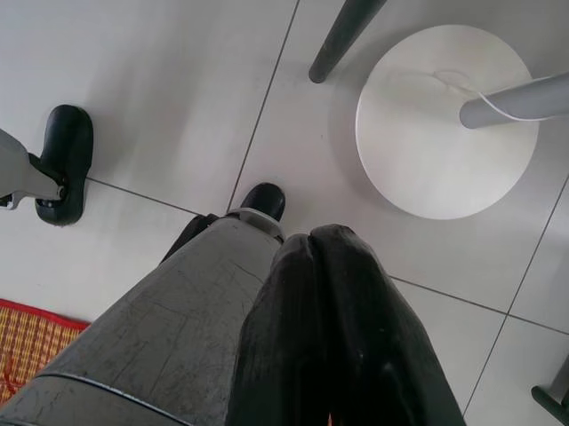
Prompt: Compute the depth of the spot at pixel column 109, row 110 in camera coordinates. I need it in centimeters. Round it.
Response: roughly 58 cm

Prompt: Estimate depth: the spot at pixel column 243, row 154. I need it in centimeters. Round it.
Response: roughly 60 cm

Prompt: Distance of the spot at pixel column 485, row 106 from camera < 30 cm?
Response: nope

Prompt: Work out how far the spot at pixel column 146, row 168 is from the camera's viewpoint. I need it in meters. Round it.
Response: roughly 0.59 m

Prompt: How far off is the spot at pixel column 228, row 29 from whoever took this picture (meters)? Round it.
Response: roughly 0.57 m

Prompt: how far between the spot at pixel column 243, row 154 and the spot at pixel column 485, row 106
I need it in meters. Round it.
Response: roughly 0.36 m

